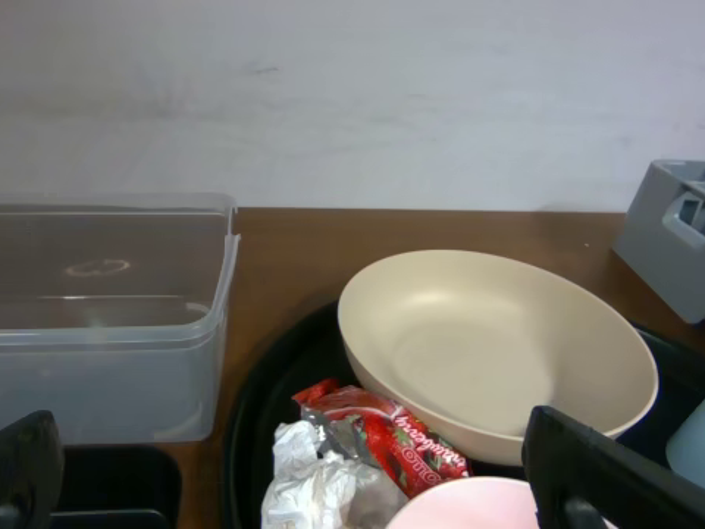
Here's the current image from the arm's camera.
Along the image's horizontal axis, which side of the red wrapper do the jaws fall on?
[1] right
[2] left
2
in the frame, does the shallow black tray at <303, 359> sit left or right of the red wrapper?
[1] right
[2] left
2
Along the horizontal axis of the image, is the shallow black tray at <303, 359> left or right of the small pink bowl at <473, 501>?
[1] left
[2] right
1
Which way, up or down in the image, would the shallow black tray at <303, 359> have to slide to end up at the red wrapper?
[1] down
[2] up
1
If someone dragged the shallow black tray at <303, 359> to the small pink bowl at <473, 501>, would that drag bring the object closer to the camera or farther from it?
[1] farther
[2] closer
2
